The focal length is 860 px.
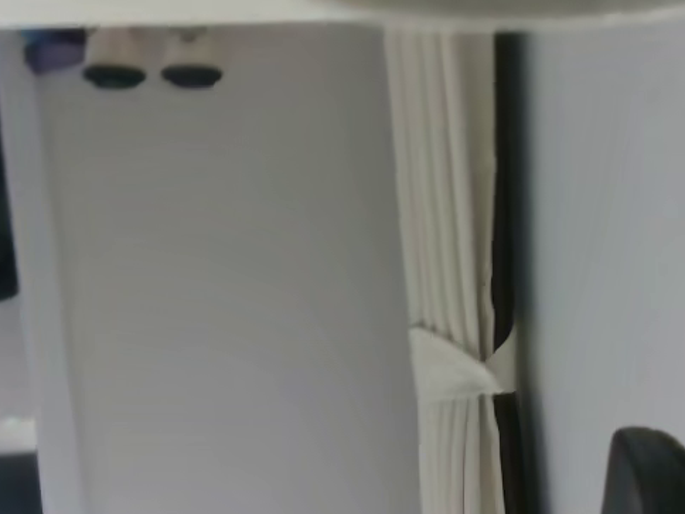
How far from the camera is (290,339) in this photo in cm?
147.1

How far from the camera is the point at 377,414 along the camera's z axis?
147.4 centimetres

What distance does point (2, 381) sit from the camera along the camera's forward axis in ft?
11.843

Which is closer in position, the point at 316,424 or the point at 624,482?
the point at 624,482

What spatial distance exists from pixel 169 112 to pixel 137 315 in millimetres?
339

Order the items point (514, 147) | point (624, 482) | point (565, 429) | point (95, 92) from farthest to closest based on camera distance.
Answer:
point (95, 92), point (514, 147), point (565, 429), point (624, 482)

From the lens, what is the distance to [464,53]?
1244mm

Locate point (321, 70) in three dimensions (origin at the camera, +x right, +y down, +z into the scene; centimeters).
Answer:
(-3.3, -30.9, 145.4)

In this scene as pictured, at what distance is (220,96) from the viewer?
1.452 meters

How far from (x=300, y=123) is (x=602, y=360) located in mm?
727

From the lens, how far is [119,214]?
146.2 centimetres

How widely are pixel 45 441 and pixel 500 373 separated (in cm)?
77.0

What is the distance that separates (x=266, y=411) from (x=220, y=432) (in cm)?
8.7

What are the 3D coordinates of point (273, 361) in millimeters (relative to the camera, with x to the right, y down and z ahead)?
(-117, 179, 1472)

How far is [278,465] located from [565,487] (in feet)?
1.824

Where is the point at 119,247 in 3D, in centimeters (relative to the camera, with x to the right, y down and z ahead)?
(-36.9, -1.6, 146.4)

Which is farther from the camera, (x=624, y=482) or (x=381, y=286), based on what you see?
(x=381, y=286)

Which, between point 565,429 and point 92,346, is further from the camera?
point 92,346

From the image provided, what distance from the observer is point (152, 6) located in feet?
1.790

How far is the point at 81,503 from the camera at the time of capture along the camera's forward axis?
4.846 ft

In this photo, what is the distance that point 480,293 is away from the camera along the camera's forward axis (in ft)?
4.157

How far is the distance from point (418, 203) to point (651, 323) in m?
0.652

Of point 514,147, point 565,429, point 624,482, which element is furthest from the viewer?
point 514,147
